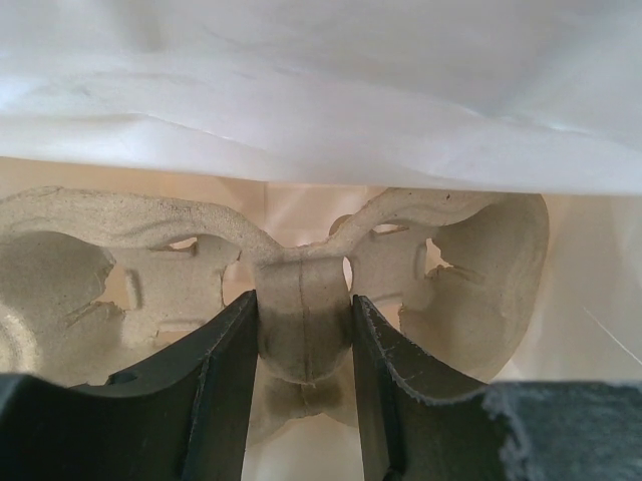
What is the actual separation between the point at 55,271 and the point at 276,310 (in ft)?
0.244

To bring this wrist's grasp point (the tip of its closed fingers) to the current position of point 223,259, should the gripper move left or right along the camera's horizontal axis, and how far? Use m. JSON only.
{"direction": "left", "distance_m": 0.026}

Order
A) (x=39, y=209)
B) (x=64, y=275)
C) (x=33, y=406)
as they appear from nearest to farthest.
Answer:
(x=33, y=406), (x=39, y=209), (x=64, y=275)

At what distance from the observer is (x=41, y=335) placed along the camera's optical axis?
12.5 cm

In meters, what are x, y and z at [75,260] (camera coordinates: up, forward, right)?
(-0.006, 0.131, -0.085)

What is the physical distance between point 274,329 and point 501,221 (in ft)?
0.280

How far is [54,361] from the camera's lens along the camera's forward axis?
0.129 m

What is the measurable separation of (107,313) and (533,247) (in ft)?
0.506

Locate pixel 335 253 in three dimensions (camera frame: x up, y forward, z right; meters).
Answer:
(-0.003, 0.118, 0.002)

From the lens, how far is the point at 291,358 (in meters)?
0.127

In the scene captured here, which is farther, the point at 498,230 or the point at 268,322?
the point at 498,230

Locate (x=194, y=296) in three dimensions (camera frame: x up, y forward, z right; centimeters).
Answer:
(-1.8, 13.4, -4.6)

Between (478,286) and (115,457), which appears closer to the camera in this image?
(115,457)

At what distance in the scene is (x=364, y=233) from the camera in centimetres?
11.8

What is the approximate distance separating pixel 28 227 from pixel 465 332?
146mm

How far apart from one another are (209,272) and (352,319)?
50 millimetres

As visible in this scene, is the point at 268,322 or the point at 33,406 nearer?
the point at 33,406

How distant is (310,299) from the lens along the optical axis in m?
0.123

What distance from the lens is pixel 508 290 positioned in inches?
5.48

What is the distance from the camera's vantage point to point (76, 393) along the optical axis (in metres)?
0.033

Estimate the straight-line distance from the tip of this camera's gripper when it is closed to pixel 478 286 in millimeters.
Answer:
65

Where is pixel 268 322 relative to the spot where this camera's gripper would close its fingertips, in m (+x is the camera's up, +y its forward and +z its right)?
(0.001, -0.033, -0.009)

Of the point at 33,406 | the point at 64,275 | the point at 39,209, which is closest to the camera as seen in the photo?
the point at 33,406

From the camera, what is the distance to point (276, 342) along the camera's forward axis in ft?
0.415

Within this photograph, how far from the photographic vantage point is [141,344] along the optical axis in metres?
0.145
